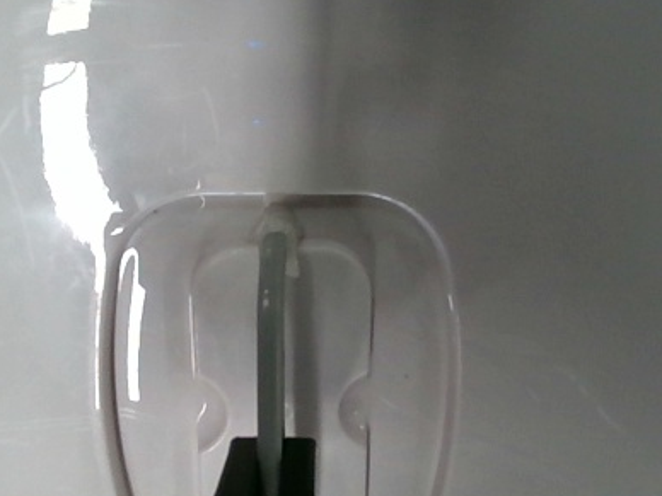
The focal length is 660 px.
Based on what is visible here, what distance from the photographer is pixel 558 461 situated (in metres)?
0.239

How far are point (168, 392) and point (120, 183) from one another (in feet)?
0.228

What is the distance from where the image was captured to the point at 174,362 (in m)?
0.213

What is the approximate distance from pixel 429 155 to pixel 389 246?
0.103 ft

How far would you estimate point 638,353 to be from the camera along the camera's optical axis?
9.23 inches

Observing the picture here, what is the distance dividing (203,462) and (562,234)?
5.50 inches

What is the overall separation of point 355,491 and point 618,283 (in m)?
0.114

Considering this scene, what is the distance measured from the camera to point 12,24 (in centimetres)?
19.0

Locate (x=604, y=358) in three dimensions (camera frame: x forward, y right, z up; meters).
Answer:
(0.233, 0.095, -0.038)

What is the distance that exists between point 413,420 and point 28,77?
0.546ft

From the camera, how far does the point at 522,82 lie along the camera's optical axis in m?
0.202

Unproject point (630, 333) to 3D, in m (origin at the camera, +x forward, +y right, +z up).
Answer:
(0.232, 0.103, -0.029)

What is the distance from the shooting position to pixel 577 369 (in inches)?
9.17

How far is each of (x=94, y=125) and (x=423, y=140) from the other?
0.100 metres

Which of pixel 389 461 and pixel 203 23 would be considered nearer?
pixel 203 23

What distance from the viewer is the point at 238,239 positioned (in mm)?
202

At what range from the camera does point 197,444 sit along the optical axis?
0.218 m

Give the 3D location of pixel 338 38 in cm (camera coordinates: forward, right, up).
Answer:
(19.3, 0.2, 6.2)

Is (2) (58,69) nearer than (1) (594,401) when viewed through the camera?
Yes

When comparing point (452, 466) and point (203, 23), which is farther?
point (452, 466)

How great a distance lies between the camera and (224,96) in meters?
0.195
